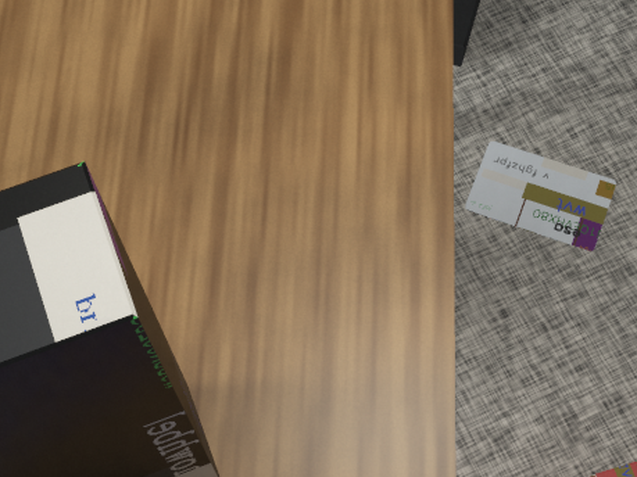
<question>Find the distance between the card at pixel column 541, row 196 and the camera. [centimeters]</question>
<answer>about 76.4 cm</answer>
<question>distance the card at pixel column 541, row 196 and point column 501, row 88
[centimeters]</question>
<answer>about 8.5 cm</answer>
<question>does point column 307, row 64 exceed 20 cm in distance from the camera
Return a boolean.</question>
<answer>true</answer>
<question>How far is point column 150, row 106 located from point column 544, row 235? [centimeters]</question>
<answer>about 36.9 cm</answer>
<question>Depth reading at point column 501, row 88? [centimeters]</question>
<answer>about 79.9 cm</answer>
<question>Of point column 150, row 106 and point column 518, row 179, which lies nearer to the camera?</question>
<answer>point column 150, row 106</answer>
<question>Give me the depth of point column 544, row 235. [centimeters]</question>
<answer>about 75.3 cm</answer>
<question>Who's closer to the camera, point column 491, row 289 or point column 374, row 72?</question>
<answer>point column 374, row 72</answer>
